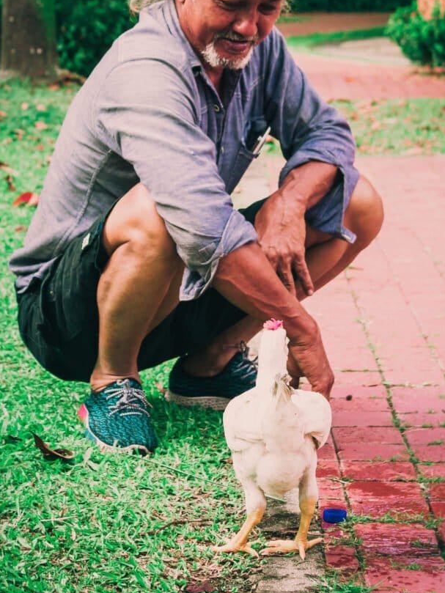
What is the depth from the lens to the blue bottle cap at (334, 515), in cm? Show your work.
Edge pixels: (321, 515), (347, 516)
Actual size across the line of sight ~ 6.4 cm
Size in pixels = sqrt((347 - 321)**2 + (516 - 515)**2) = 26 px
Focal length ~ 1050 px
Depth = focal length * actual size / size in pixels = 1050 * 6.4 / 26 = 258.5 cm
